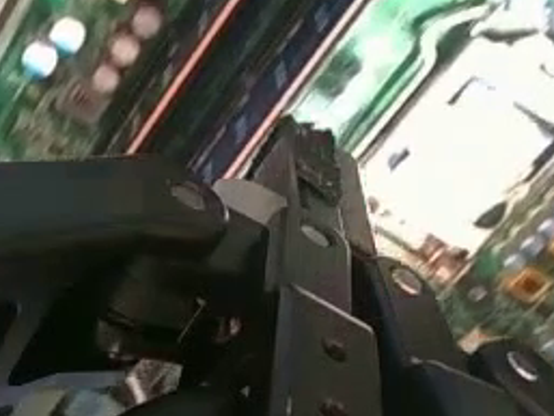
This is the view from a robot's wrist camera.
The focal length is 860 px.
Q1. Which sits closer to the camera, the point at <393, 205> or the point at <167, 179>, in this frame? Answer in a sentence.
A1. It looks like the point at <167, 179> is nearer.

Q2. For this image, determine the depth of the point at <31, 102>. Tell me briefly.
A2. Around 22.5 cm.

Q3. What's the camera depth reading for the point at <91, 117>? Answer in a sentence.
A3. The depth is 21.9 cm.

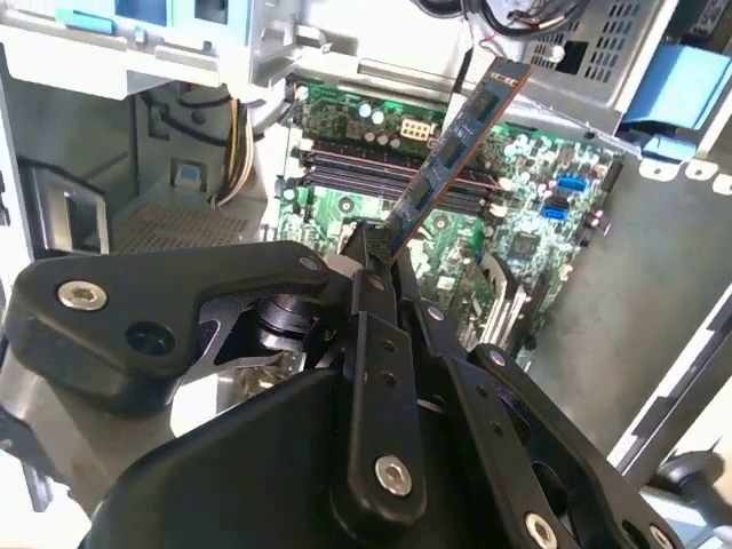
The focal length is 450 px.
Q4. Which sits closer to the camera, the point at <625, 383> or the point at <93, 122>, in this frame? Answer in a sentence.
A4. It looks like the point at <93, 122> is nearer.

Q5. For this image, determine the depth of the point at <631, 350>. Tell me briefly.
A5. Around 29.9 cm.

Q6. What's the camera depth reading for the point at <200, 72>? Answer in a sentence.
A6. The depth is 16.0 cm.

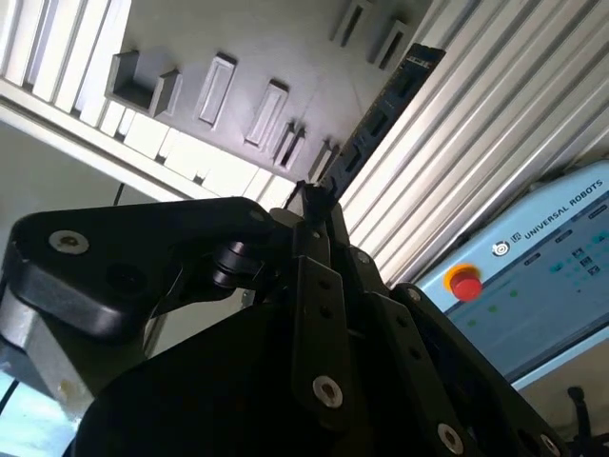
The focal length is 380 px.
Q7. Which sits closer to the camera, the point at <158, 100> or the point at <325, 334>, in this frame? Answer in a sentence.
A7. It looks like the point at <325, 334> is nearer.

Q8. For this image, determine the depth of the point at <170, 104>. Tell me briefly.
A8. Around 32.1 cm.

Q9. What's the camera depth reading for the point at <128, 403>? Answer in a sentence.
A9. The depth is 5.4 cm.

